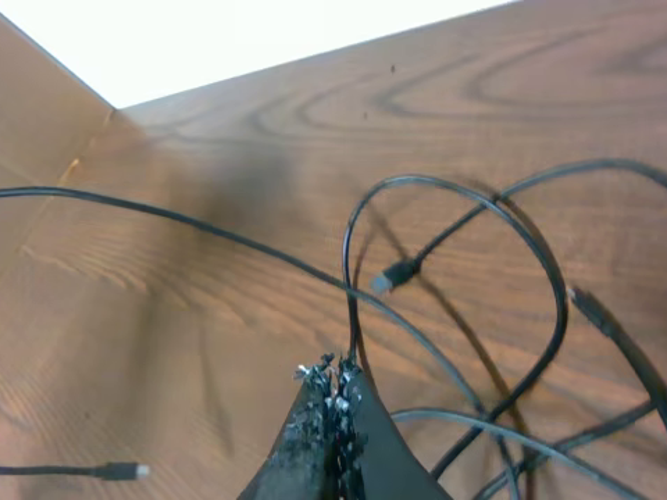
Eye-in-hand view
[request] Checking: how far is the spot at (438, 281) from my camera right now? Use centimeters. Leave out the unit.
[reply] 30.0
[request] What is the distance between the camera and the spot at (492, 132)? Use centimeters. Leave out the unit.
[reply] 33.8
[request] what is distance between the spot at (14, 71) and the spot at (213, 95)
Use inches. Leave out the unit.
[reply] 16.3
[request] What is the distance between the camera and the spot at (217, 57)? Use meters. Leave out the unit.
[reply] 0.644
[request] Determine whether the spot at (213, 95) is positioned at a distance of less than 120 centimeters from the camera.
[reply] Yes.
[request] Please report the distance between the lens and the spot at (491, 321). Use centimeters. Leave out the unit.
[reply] 26.7
